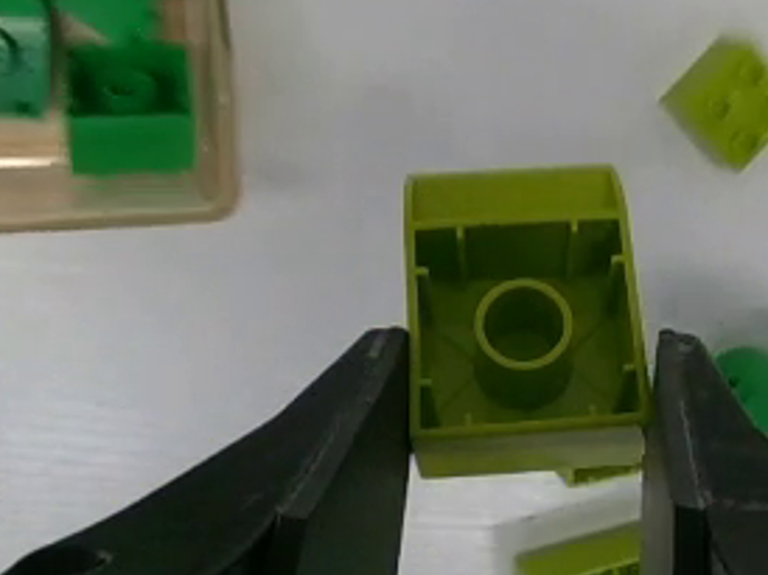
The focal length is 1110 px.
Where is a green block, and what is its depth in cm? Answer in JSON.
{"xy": [727, 102], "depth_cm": 35.5}
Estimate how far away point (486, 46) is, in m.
0.344
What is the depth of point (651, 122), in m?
0.370
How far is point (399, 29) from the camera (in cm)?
33.3
